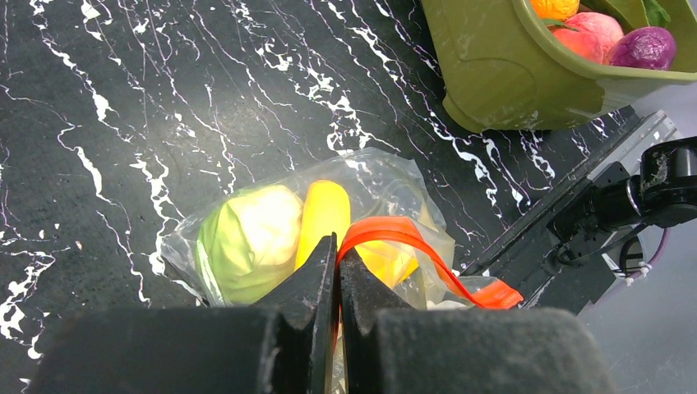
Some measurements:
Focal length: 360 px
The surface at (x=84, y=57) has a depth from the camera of 34.3 centimeters.
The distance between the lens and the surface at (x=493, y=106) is 41.0 centimeters.
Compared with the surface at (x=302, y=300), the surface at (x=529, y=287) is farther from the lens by 34.7 centimeters.
